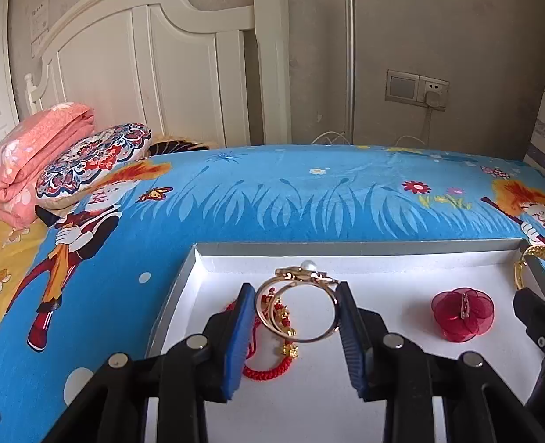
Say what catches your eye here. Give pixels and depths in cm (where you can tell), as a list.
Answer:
- folded pink quilt (29, 155)
- red flower brooch (464, 313): 13.4 cm
- patterned pillow (95, 155): 52.6 cm
- pearl (308, 266): 12.6 cm
- blue cartoon-print sheet (297, 199): 29.4 cm
- white headboard (143, 67): 72.1 cm

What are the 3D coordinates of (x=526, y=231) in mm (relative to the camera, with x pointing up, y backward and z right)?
(-11, -215, 300)

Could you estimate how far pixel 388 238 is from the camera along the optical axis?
0.767 ft

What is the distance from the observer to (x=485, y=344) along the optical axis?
0.427 feet

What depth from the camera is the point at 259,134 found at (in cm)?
76.8

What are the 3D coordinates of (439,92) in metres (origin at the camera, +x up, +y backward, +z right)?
(0.348, -0.558, 0.436)

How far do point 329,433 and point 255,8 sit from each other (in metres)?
0.77

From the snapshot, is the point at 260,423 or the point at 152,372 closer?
the point at 152,372

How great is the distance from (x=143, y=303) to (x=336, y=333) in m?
0.15

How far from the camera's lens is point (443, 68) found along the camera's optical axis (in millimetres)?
517

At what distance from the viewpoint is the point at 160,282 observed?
0.21 metres

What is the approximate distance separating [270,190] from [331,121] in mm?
501

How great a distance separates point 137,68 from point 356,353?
3.242 feet

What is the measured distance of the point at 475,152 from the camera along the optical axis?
610 millimetres

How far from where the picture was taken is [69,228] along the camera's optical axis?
10.97 inches

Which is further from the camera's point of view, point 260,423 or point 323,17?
point 323,17

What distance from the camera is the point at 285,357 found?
0.15 meters

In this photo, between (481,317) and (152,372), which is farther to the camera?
(481,317)
